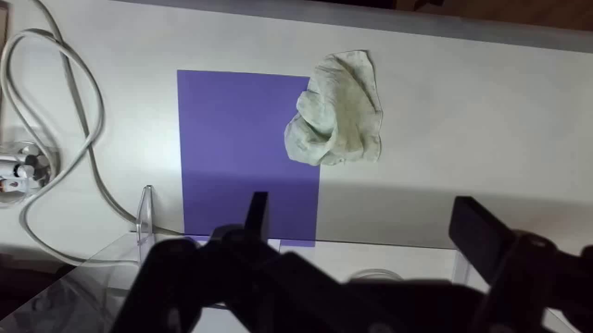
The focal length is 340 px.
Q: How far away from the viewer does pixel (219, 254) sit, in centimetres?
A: 11.1 centimetres
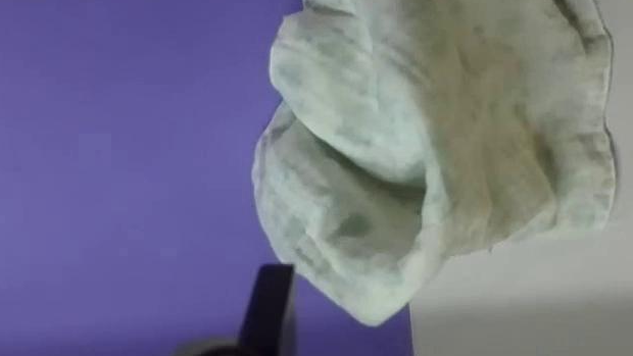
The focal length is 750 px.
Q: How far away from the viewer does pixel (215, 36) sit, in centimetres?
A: 34.8 centimetres
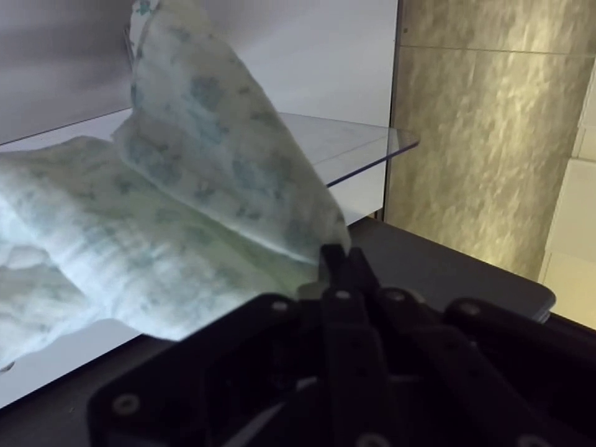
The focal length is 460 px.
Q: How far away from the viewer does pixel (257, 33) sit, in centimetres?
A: 70.1 centimetres
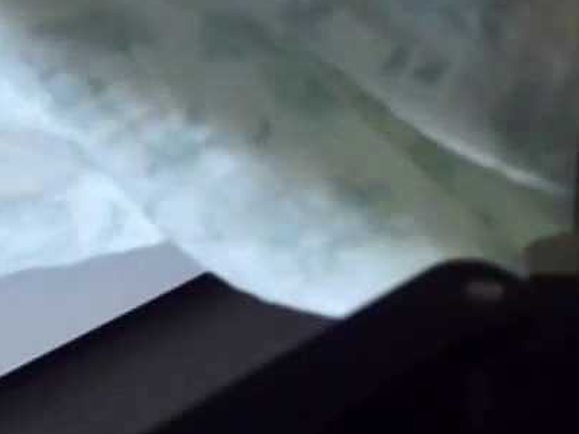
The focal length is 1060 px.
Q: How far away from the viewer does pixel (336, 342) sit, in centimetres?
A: 11.3 centimetres
